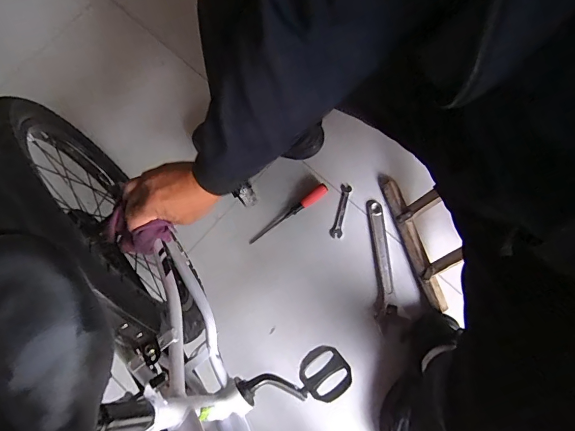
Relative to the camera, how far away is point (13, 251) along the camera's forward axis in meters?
0.229

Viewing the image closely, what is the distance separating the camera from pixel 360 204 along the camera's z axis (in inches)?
34.23

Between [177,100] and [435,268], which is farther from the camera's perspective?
[177,100]

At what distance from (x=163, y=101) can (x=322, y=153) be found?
0.379m

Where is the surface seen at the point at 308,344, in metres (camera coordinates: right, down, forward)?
(0.043, 0.266, 0.816)

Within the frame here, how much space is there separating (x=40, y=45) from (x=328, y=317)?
922mm

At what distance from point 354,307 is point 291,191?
0.281m

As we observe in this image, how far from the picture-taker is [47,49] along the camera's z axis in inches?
37.36

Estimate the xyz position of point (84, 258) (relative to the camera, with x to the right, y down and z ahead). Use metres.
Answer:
(-0.214, 0.045, 0.417)

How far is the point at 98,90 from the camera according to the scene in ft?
3.295

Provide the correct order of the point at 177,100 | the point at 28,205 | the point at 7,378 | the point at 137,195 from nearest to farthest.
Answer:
the point at 7,378
the point at 28,205
the point at 137,195
the point at 177,100

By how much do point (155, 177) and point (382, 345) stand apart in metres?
0.561

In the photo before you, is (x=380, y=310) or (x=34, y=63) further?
(x=34, y=63)

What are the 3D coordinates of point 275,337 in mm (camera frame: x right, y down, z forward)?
(-25, 253, 820)

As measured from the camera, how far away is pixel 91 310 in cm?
24.7

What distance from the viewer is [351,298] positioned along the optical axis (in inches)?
33.01

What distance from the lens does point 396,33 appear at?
0.335 meters

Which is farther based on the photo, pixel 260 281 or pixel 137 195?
pixel 260 281

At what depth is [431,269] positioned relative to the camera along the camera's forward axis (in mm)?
811

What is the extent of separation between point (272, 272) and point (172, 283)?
0.364 metres

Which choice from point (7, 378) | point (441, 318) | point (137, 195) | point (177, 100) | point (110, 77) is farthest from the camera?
point (110, 77)

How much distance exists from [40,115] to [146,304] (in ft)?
1.178

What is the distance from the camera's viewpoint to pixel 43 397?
0.711 feet
